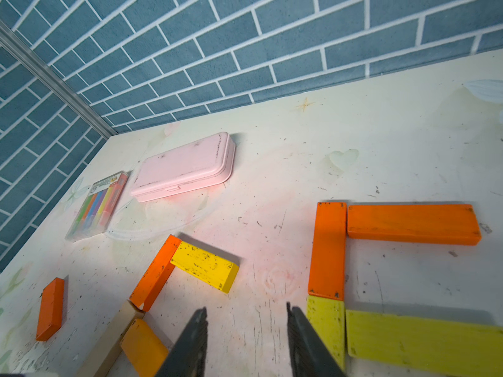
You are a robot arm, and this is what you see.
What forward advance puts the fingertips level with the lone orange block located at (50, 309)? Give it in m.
0.156 meters
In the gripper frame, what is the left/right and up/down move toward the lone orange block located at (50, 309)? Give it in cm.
29.9 centimeters to the left, 20.6 centimeters down
